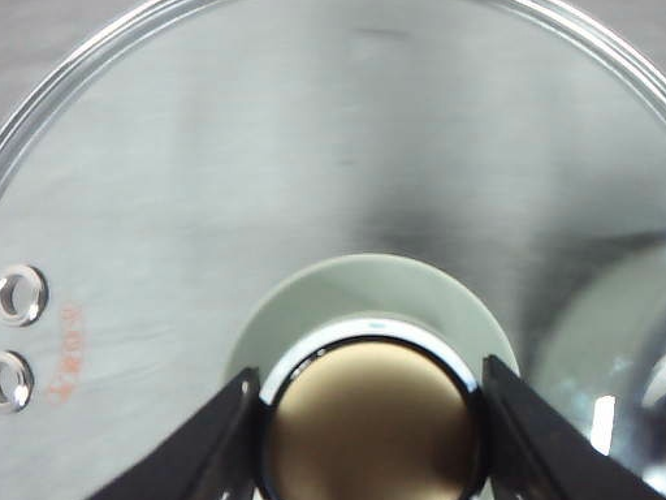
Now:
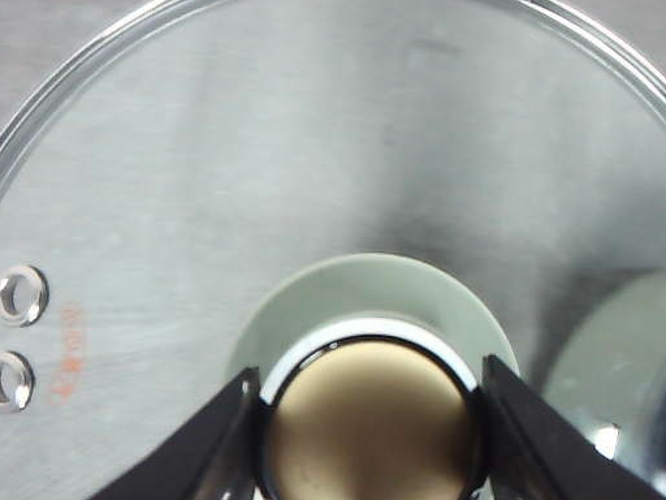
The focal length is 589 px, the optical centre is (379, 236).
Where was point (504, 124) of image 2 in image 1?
[483, 112]
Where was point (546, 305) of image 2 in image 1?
[538, 287]
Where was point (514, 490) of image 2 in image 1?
on the gripper
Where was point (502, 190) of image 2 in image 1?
[486, 178]
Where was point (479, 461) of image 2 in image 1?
on the gripper
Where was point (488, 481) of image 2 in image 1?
on the gripper
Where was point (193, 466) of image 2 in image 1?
on the gripper
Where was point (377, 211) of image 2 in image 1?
[365, 208]
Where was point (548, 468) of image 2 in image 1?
on the gripper
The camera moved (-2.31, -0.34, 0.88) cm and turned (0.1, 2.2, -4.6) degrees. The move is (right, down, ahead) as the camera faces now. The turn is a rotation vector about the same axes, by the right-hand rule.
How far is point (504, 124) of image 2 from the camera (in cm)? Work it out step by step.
In image 1: (483, 112)
Lens distortion: small
Corrected for the turn = (483, 112) rotated by (-0.1, -2.2, 4.6) degrees = (469, 122)
Disparity in x = 469 - 504 = -35 px
Pixels from centre = 469 - 379 = 90 px
Depth = (focal length * move right - pixels from centre * move ahead) / disparity = (589 * (-2.31) - 90 * 0.88) / (-35) = (-1360.59 - 79.2) / (-35) = -1439.79 / (-35) = 41.1 cm
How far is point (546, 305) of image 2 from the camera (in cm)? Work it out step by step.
In image 1: (538, 287)
Lens distortion: small
Corrected for the turn = (538, 287) rotated by (-0.1, -2.2, 4.6) degrees = (509, 299)
Disparity in x = 509 - 546 = -37 px
Pixels from centre = 509 - 379 = 130 px
Depth = (focal length * move right - pixels from centre * move ahead) / disparity = (589 * (-2.31) - 130 * 0.88) / (-37) = (-1360.59 - 114.4) / (-37) = -1474.99 / (-37) = 39.9 cm
